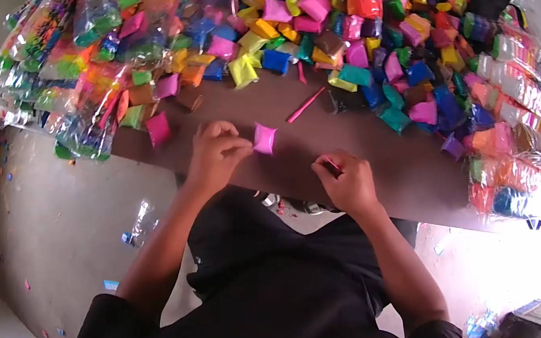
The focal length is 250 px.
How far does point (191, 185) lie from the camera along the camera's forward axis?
1.306 feet

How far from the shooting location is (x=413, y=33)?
15.16 inches

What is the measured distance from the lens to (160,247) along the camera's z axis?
364mm

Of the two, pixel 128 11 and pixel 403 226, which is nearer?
pixel 128 11

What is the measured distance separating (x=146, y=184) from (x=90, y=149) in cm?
100.6

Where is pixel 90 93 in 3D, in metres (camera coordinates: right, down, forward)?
(-0.397, -0.166, 0.416)

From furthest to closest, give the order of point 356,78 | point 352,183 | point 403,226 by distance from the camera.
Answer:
1. point 403,226
2. point 356,78
3. point 352,183

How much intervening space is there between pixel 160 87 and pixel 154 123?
8.6 cm

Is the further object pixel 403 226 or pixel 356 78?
pixel 403 226

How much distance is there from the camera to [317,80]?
1.577 ft

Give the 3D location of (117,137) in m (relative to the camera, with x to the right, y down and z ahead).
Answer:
(-0.358, -0.073, 0.491)

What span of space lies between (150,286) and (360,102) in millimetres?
516

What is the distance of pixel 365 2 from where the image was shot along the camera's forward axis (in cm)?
37.4

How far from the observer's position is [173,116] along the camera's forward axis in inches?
19.31

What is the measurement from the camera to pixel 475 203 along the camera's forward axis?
0.395 m

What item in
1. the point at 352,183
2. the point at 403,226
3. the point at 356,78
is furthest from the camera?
the point at 403,226

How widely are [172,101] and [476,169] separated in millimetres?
685

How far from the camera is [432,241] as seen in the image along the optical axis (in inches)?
40.28

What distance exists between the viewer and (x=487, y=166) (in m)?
0.362

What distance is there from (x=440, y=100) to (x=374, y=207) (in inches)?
11.60

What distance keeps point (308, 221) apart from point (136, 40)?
94.5 centimetres

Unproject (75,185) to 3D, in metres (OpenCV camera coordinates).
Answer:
(-1.259, 0.110, 1.216)

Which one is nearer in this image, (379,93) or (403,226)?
(379,93)
